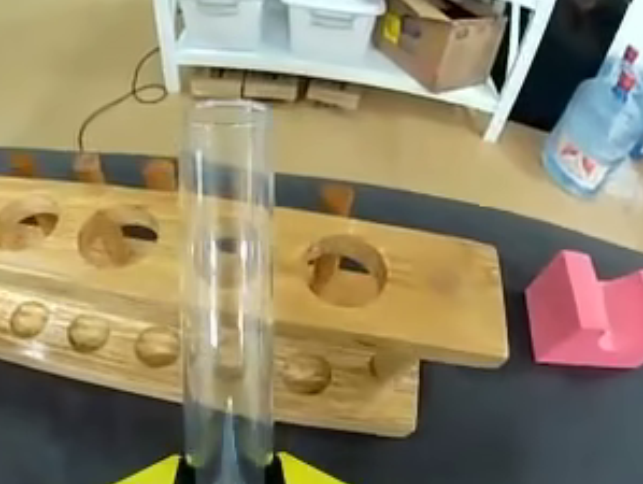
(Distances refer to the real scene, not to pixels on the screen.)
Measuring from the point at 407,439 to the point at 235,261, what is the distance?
124 millimetres

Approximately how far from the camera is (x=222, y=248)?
93 mm

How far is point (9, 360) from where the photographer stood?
0.520 ft

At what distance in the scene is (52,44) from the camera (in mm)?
1674

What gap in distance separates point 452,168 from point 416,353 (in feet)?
4.58

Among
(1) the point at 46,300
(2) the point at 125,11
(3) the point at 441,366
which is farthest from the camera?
(2) the point at 125,11

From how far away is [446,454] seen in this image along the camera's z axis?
0.17 metres

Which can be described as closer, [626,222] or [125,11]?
[626,222]

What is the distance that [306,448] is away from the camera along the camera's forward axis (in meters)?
0.17

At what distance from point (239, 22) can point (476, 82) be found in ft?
2.63

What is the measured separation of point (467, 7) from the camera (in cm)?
125.0

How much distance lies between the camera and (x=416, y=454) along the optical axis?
0.557 ft

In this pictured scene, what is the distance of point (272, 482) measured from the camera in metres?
0.10

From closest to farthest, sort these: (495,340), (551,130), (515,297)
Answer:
(495,340)
(515,297)
(551,130)

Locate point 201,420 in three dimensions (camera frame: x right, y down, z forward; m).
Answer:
(-0.025, 0.039, 0.090)

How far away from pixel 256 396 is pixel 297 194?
160mm

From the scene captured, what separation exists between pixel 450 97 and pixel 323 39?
1.472ft

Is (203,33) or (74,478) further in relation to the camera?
(203,33)

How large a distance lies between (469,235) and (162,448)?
189mm

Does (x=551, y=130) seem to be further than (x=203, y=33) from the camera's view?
Yes

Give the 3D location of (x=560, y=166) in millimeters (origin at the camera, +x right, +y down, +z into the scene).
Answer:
(860, -285, 1454)

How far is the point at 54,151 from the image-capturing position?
0.24 m

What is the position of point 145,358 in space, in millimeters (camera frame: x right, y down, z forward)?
(-67, 44, 161)
